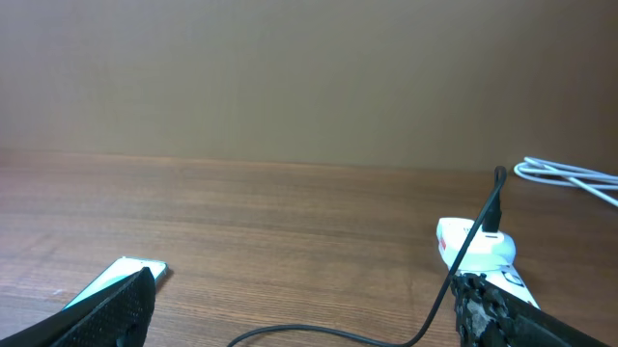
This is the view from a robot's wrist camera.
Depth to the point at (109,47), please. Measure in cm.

approximately 60.1 centimeters

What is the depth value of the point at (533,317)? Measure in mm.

approximately 66 millimeters

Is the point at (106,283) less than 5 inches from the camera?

nope

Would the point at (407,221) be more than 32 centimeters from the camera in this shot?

yep

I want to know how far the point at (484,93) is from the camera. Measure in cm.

approximately 54.9 centimeters

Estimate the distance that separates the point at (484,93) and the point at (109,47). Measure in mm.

approximately 704 millimeters

